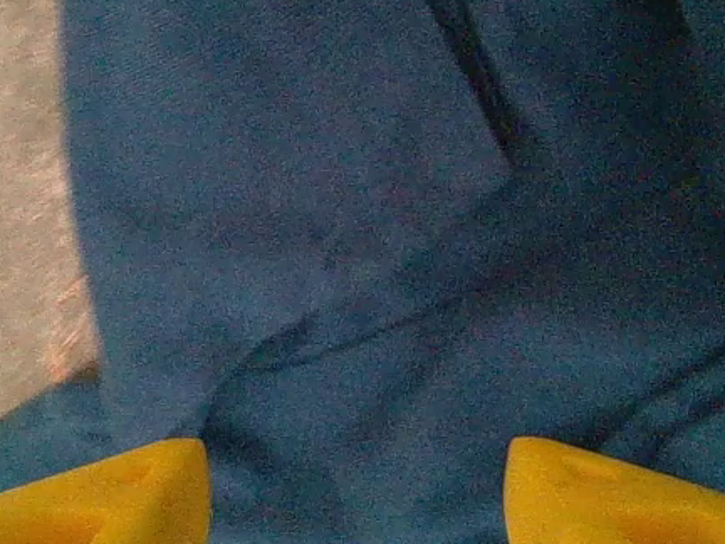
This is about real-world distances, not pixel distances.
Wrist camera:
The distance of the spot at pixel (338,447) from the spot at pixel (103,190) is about 7.9 cm.
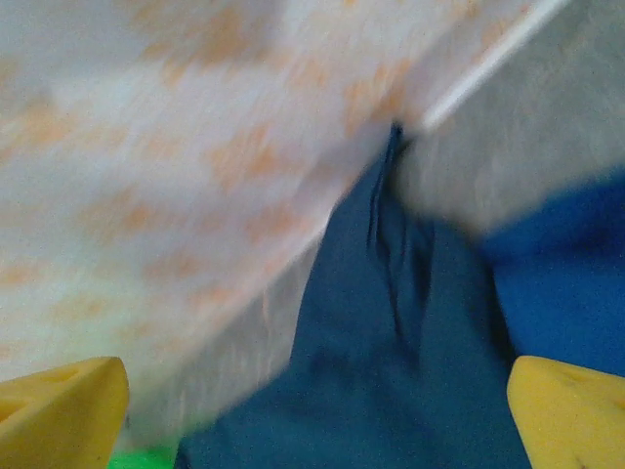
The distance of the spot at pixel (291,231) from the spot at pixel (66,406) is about 28.2 cm.
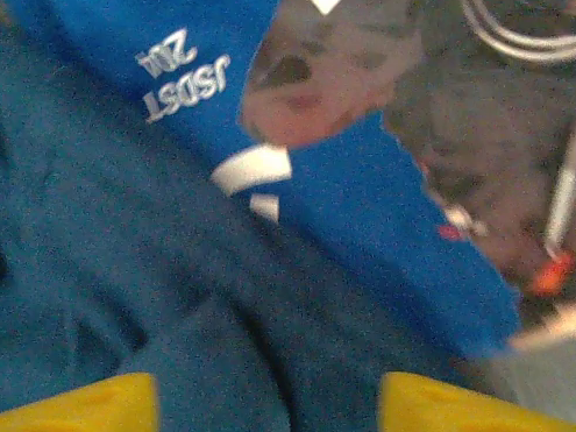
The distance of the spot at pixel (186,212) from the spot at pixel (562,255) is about 8.1 cm.
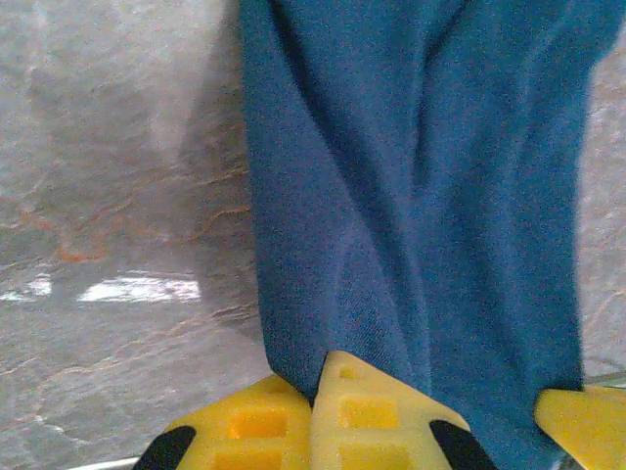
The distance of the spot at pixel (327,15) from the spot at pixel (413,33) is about 3.6 cm.
